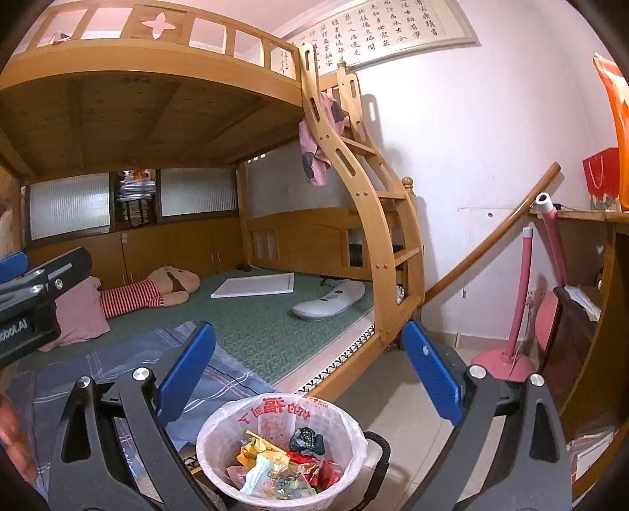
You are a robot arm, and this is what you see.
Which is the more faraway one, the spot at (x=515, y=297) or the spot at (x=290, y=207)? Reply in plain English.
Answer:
Of the two, the spot at (x=515, y=297) and the spot at (x=290, y=207), the farther is the spot at (x=290, y=207).
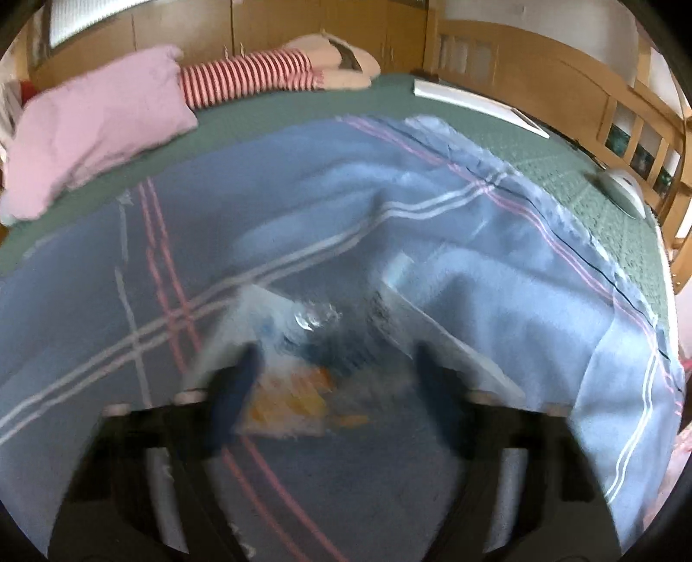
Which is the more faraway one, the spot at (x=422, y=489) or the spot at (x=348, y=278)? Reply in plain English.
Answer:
Of the two, the spot at (x=422, y=489) and the spot at (x=348, y=278), the farther is the spot at (x=348, y=278).
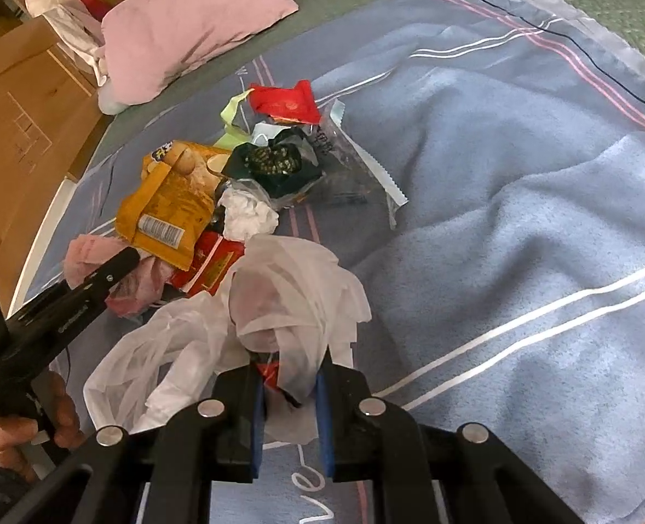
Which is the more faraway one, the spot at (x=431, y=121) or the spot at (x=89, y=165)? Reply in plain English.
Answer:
Of the two, the spot at (x=431, y=121) and the spot at (x=89, y=165), the farther is the spot at (x=89, y=165).
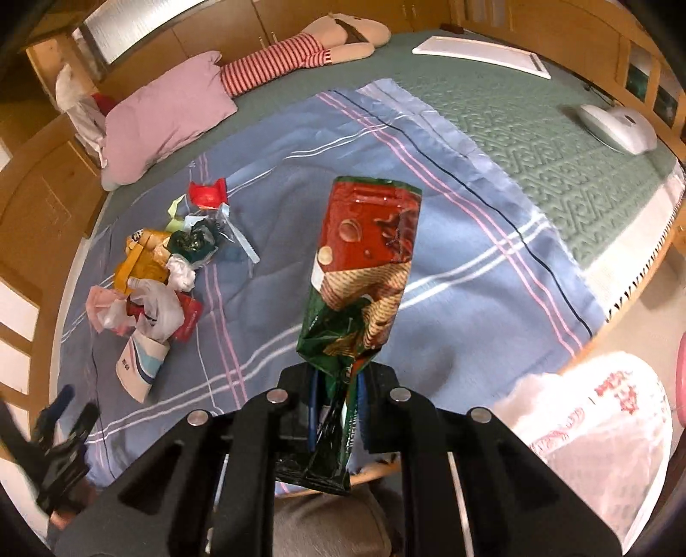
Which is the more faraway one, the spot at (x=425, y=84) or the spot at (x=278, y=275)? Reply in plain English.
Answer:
Of the two, the spot at (x=425, y=84) and the spot at (x=278, y=275), the farther is the spot at (x=425, y=84).
